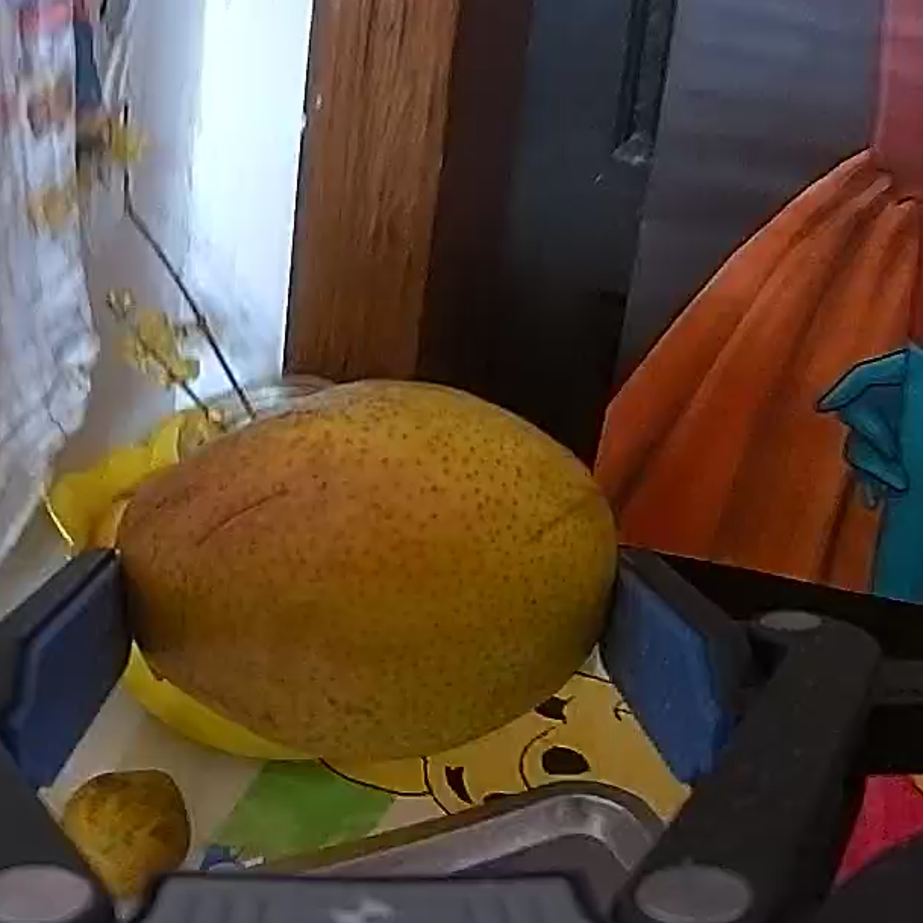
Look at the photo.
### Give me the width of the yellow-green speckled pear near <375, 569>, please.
6.0cm

